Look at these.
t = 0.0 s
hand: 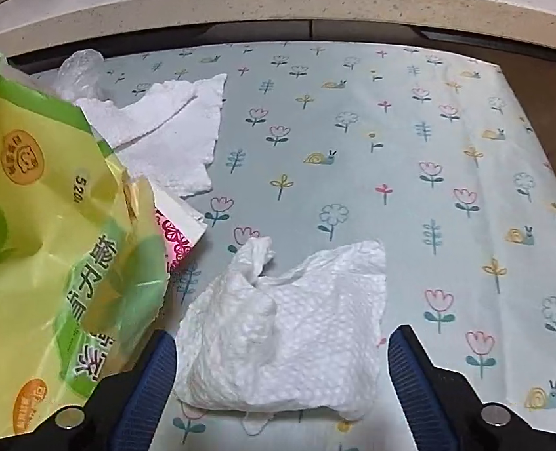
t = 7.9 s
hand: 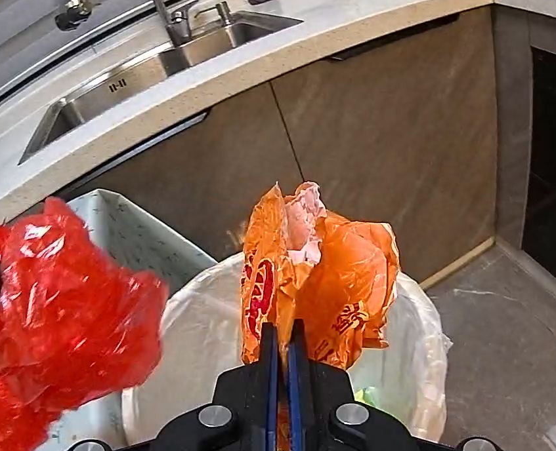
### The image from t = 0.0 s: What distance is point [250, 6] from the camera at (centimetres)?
I'd say 36.9cm.

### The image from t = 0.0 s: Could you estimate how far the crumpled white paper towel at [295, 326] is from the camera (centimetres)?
Looks like 16.9cm.

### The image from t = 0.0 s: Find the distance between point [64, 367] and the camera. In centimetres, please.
The depth is 11.5cm.

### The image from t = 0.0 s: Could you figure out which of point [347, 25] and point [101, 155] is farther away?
Point [347, 25] is farther.

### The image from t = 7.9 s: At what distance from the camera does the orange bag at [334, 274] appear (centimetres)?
Depth: 12.5cm.

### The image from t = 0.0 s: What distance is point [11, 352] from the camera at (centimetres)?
That's 11.0cm.

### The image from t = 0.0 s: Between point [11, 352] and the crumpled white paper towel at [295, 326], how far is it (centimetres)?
Roughly 11.3cm in a straight line.

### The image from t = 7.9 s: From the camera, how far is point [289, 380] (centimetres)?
Roughly 9.5cm from the viewpoint.

